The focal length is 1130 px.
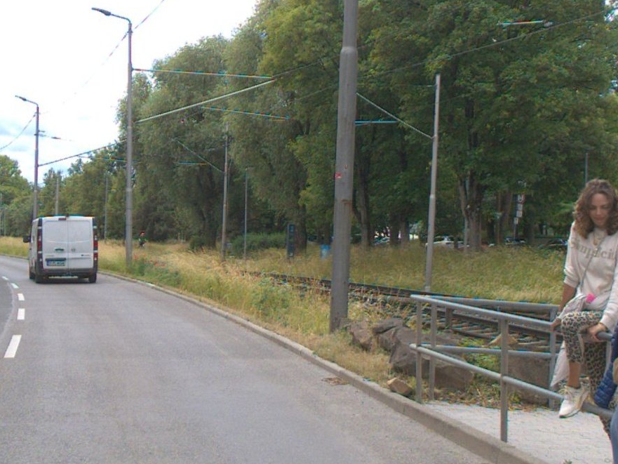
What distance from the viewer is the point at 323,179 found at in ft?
193

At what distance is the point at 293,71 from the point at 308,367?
48.4m

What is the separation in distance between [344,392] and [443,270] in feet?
125

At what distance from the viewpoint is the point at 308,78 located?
5999 cm

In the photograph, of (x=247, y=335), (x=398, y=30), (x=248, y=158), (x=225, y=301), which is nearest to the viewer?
(x=247, y=335)

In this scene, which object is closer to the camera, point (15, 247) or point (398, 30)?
point (398, 30)

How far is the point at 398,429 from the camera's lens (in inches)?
356

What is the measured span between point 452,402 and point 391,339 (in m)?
1.88

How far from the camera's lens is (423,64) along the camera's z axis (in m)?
47.5

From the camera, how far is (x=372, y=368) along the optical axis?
11514mm

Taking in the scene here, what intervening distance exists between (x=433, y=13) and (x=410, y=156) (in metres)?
11.0

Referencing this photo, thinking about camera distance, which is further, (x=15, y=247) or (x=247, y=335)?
(x=15, y=247)

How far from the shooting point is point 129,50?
129 feet

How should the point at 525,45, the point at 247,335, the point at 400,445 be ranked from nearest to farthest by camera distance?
the point at 400,445
the point at 247,335
the point at 525,45

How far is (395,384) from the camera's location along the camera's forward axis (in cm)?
1044

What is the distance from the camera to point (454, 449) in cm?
826

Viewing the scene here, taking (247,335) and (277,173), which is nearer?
(247,335)

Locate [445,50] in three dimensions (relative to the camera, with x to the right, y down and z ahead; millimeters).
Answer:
(5306, -6745, 45060)

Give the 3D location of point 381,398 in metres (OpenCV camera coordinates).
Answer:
(0.65, 1.44, 10.46)

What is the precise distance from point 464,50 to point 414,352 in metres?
35.6

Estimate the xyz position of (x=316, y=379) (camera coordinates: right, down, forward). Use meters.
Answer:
(0.06, 1.43, 11.65)

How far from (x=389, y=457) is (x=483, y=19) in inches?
1509

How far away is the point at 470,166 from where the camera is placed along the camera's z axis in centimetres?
4773
